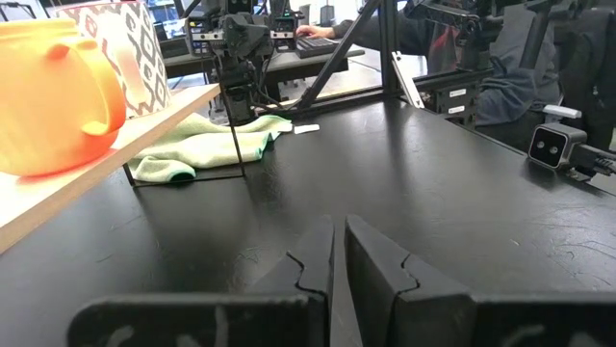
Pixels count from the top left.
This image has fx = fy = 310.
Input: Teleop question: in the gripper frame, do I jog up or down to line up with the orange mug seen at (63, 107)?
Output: up
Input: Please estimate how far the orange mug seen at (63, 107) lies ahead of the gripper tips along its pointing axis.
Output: 3.9 inches
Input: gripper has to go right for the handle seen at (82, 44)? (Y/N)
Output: N
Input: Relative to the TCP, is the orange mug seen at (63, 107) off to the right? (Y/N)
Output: N
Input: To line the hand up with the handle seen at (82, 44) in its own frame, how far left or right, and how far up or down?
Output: 5.7 inches left, then 2.6 inches up
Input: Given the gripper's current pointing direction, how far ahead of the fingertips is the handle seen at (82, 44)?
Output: 3.9 inches
